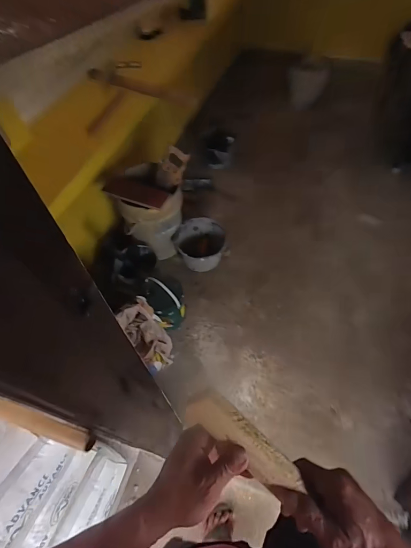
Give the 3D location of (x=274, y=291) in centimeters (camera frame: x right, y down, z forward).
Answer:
(33.3, 8.7, 147.9)

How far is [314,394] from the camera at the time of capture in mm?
1262

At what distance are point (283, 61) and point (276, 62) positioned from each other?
2.07 inches

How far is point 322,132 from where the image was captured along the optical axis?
99.03 inches

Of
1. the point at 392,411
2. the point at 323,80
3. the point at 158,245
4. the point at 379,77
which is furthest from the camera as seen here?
the point at 323,80

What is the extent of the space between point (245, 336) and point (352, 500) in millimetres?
1109

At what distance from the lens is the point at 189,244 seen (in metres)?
1.606

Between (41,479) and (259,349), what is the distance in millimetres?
972

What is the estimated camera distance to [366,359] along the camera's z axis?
1220 mm

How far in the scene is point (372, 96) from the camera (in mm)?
2159

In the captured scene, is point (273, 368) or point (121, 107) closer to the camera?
point (121, 107)

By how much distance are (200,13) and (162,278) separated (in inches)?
61.10

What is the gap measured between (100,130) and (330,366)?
1.291 meters

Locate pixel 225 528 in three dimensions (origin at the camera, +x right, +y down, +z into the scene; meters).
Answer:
(0.070, 0.889, 1.069)

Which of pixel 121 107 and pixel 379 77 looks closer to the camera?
pixel 121 107

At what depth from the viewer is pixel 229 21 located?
222.9 centimetres

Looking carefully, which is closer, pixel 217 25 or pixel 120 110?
pixel 120 110

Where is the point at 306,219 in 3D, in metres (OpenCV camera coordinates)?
(0.608, -0.326, 1.834)

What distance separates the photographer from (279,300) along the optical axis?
1.462 meters

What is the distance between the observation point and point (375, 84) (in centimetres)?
210.9

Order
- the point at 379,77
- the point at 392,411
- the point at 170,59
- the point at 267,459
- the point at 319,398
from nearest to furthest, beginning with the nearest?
the point at 267,459
the point at 392,411
the point at 319,398
the point at 170,59
the point at 379,77

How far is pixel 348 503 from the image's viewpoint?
1.016 feet

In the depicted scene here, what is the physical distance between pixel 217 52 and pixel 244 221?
5.547ft
